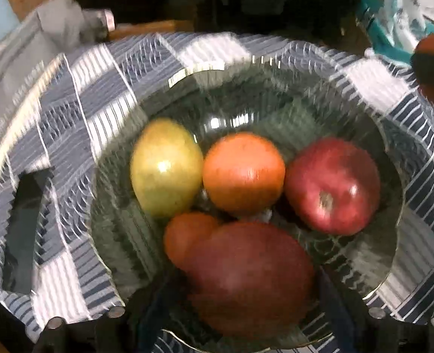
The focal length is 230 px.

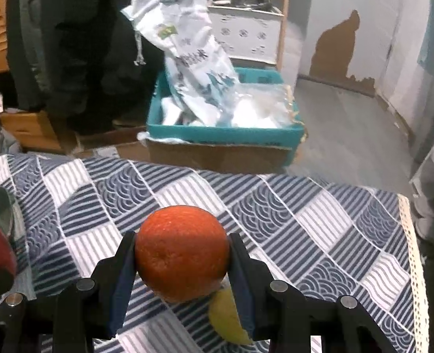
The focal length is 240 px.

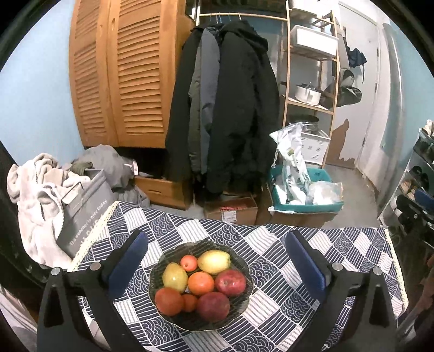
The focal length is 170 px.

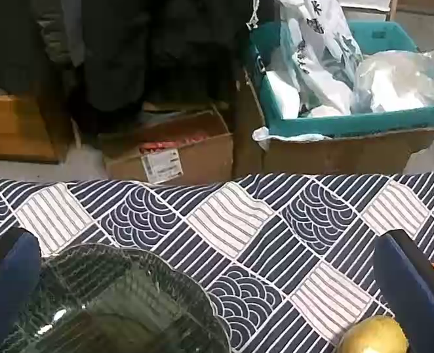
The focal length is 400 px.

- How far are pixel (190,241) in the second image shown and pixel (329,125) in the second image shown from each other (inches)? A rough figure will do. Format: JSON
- {"answer_in": 51}
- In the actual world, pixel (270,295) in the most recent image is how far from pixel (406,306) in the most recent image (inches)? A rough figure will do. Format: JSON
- {"answer_in": 12}
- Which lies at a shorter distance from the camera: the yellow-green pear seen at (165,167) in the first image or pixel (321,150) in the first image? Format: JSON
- {"answer": "pixel (321,150) in the first image"}
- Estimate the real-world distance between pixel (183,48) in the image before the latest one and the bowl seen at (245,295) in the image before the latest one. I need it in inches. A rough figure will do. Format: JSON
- {"answer_in": 34}
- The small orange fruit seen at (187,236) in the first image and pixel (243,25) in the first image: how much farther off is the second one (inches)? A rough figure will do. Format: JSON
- {"answer_in": 19}
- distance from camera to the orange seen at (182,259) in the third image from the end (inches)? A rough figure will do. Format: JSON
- {"answer_in": 4}
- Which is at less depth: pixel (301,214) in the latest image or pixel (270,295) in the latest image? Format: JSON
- {"answer": "pixel (270,295) in the latest image"}
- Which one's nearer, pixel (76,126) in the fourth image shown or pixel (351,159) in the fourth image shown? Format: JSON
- {"answer": "pixel (351,159) in the fourth image shown"}
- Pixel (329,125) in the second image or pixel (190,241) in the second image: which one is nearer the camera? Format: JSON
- {"answer": "pixel (190,241) in the second image"}
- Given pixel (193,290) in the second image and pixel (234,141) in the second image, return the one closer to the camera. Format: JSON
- {"answer": "pixel (193,290) in the second image"}
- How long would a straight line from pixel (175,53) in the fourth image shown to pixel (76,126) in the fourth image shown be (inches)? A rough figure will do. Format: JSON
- {"answer_in": 16}
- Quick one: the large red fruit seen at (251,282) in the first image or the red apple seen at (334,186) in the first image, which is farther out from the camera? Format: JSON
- {"answer": "red apple"}
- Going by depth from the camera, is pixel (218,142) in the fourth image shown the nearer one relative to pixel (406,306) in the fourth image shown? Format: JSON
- {"answer": false}
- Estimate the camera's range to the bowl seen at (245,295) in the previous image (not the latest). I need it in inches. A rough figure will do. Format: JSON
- {"answer_in": 13}
